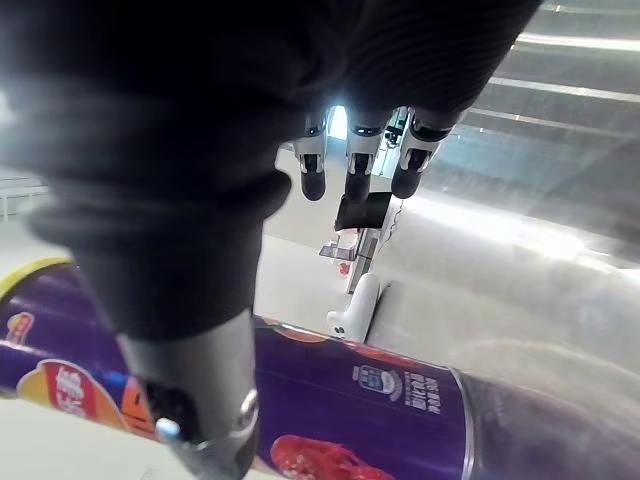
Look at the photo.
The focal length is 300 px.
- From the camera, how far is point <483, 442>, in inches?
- 3.7 in, roughly.
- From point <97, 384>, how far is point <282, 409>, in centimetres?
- Best guess: 5.9 cm.
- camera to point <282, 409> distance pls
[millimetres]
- Maybe 98 mm.
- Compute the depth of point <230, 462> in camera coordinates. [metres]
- Point <230, 462> sits about 0.081 m away.
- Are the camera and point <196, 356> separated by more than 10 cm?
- nope
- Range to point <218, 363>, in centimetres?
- It's 6.5 cm away.
